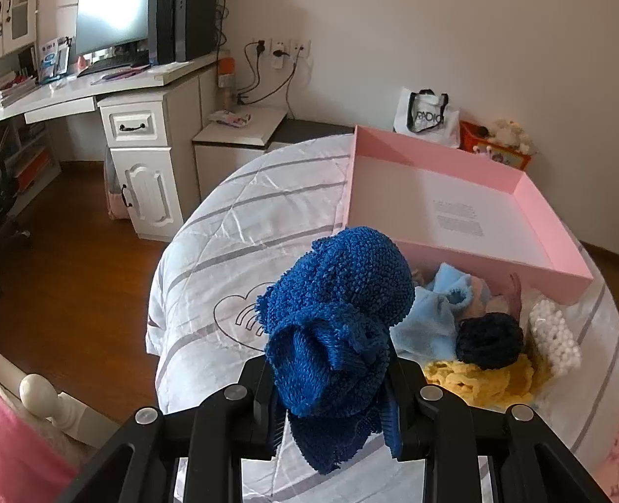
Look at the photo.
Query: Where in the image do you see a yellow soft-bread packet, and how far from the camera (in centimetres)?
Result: not in the image
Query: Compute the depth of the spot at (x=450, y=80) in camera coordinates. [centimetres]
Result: approx. 117.7 cm
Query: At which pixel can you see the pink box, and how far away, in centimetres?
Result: (x=570, y=280), 23.3 cm
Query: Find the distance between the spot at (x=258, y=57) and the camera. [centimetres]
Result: approx. 121.3 cm
